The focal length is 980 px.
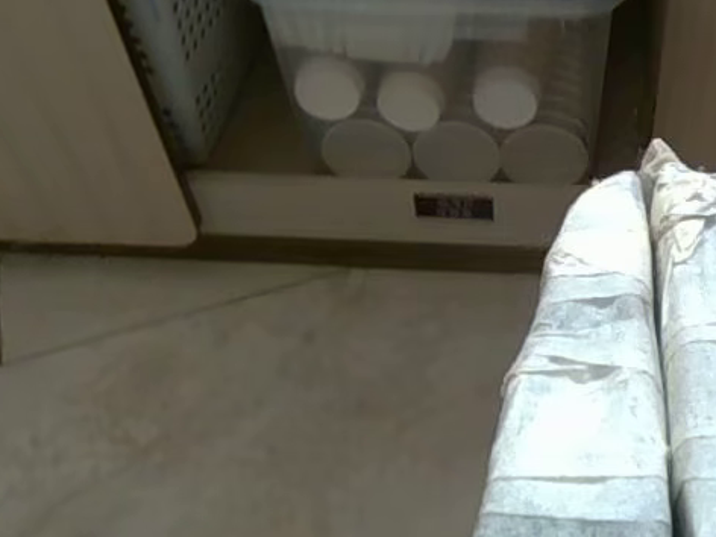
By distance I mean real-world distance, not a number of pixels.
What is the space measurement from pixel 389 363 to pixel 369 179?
0.17 metres

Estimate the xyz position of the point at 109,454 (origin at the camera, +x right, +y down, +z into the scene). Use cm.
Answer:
(-20.3, 15.7, 88.8)

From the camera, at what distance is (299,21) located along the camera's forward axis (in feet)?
2.58

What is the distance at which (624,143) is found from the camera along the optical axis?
84.2cm

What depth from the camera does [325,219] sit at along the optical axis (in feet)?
3.02

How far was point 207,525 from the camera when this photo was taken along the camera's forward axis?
32.70 inches

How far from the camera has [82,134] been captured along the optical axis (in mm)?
856

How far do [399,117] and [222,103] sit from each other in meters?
0.21

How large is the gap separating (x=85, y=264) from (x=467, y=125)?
411 mm

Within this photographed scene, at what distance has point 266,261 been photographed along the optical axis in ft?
3.26

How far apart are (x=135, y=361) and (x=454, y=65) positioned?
1.298ft

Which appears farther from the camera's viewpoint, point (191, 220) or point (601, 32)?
point (191, 220)

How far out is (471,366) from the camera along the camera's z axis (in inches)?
34.93

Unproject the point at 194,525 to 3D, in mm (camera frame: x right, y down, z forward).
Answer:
(-126, 207, 833)

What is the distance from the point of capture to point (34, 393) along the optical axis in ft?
3.08

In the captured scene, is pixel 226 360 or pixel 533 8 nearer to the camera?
pixel 533 8

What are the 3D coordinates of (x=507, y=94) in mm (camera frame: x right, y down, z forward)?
(125, -145, 811)

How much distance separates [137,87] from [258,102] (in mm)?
209

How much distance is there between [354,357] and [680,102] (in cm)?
39.6

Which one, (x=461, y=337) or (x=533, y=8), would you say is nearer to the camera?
(x=533, y=8)

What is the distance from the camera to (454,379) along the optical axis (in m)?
0.88
